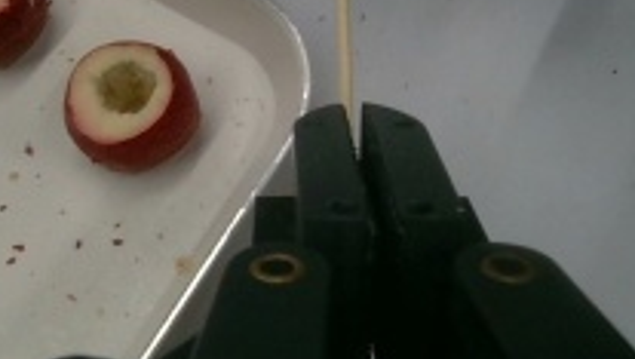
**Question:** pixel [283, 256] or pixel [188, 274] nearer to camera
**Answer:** Pixel [283, 256].

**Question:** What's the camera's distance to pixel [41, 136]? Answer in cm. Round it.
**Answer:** 16cm.

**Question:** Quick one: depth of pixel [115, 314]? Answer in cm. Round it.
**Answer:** 15cm.

